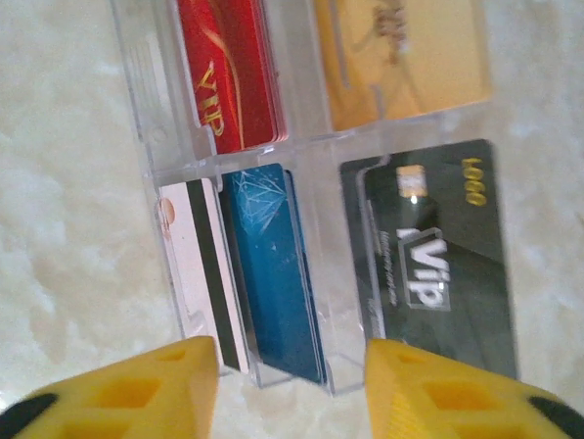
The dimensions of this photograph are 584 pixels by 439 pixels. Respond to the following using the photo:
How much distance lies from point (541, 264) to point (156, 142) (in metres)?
0.277

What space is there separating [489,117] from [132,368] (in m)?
0.266

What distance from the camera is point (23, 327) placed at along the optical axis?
181 millimetres

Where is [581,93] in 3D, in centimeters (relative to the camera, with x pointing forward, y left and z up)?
(28.3, -21.4, 9.3)

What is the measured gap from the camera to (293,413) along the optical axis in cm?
22.8

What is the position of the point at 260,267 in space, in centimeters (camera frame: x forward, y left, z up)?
(15.0, 1.2, -1.8)

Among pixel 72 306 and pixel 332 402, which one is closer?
pixel 72 306

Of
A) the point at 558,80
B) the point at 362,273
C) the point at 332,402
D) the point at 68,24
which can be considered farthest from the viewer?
the point at 558,80

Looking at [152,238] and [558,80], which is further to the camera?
[558,80]

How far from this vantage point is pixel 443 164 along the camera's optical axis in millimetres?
125

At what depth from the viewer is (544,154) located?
0.905 ft

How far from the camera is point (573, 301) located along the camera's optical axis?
0.294 m

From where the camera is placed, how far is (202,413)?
0.080m

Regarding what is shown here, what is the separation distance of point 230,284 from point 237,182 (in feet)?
0.141

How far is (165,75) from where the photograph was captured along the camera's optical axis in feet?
0.634

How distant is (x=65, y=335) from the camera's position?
0.187 m

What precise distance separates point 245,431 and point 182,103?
0.185 meters
